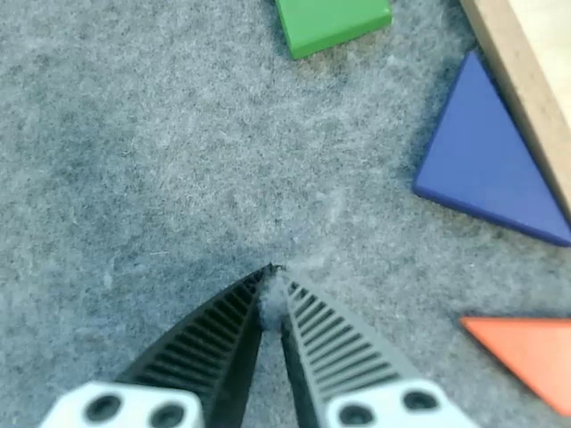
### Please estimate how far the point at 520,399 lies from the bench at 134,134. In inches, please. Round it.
6 inches

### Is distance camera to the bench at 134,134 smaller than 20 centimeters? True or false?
True

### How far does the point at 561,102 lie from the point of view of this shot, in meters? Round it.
0.12 meters

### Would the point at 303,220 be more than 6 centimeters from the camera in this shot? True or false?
True

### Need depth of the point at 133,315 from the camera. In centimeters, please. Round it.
14 centimeters

